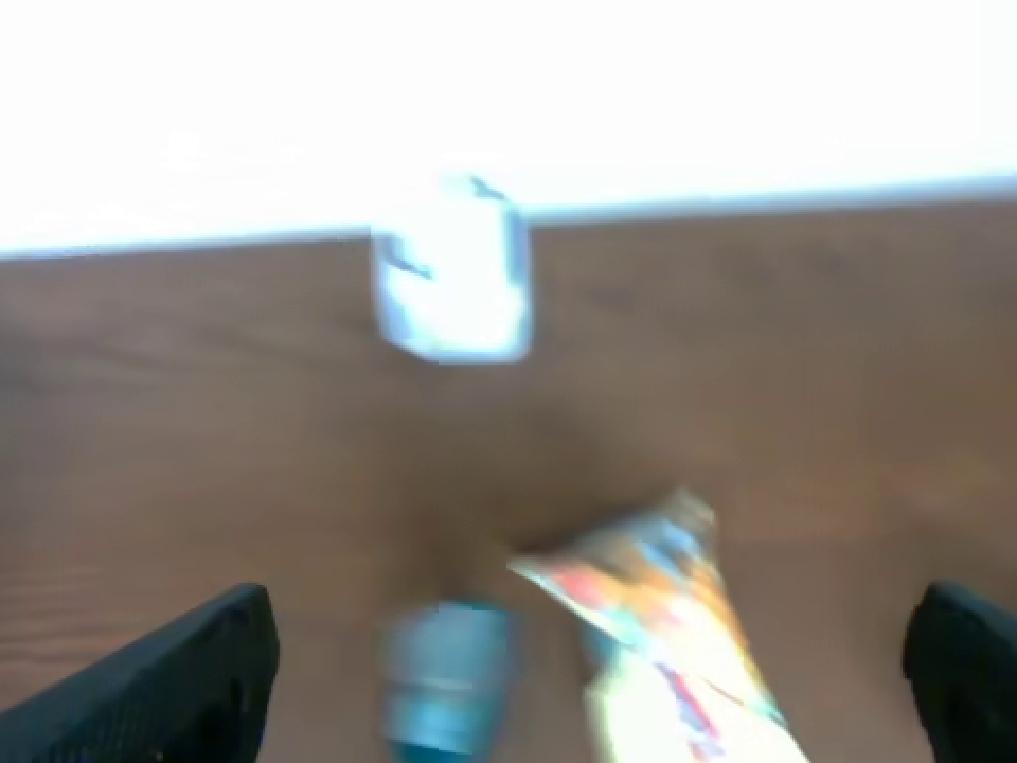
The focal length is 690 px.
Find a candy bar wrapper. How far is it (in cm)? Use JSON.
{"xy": [681, 700], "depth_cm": 38.1}
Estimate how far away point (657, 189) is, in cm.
65.2
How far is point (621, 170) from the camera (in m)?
0.623
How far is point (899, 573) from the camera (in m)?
0.486
